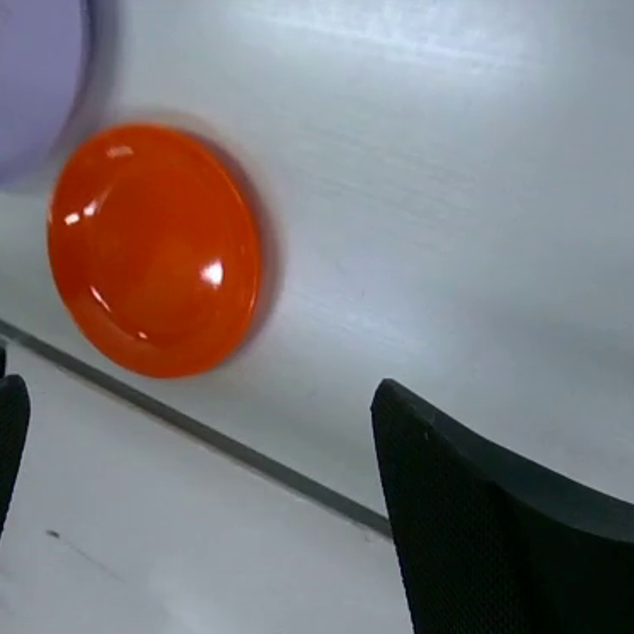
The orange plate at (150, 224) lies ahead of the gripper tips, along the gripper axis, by 20.9 centimetres.
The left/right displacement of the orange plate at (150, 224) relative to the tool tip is 3.9 centimetres to the left.
